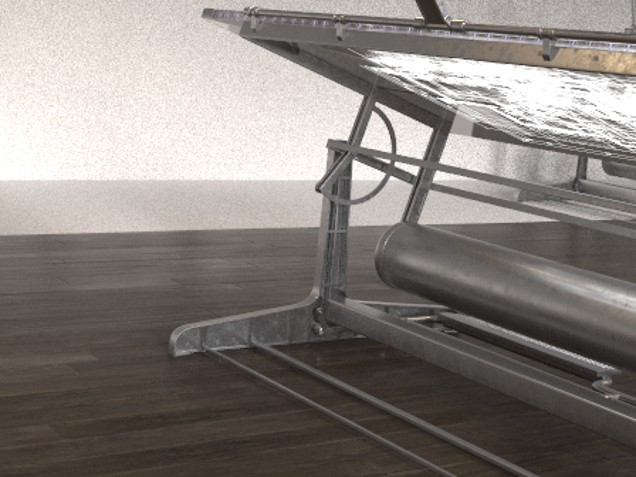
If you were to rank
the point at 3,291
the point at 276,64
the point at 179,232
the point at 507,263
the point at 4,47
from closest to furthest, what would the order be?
the point at 507,263, the point at 3,291, the point at 179,232, the point at 4,47, the point at 276,64

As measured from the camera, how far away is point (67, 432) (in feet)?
8.81

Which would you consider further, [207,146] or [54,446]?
[207,146]

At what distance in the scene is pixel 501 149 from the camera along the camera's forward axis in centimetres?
827

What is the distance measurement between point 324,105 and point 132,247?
2.82m

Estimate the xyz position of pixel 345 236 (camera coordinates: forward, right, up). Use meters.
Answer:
(3.58, 0.08, 0.01)

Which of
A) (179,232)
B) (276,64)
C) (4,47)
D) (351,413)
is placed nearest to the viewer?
(351,413)

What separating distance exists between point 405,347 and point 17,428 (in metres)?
1.03

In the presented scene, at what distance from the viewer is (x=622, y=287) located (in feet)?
9.40

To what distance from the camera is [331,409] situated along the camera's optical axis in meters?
2.97

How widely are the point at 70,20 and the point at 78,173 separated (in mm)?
798

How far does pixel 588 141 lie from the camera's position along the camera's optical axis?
3.14 meters

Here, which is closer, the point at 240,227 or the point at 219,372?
the point at 219,372

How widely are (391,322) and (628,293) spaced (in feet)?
2.30

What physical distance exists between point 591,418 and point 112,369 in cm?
120

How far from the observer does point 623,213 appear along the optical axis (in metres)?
7.07

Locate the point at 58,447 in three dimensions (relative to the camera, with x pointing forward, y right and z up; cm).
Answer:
(258, -53, -43)

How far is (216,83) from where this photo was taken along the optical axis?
702cm

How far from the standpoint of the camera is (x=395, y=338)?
328 centimetres

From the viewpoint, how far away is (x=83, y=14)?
653cm

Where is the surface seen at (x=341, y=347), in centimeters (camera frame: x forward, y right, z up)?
(357, 7, -31)

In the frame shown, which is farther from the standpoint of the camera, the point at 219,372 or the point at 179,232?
the point at 179,232

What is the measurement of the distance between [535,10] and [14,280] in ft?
16.5
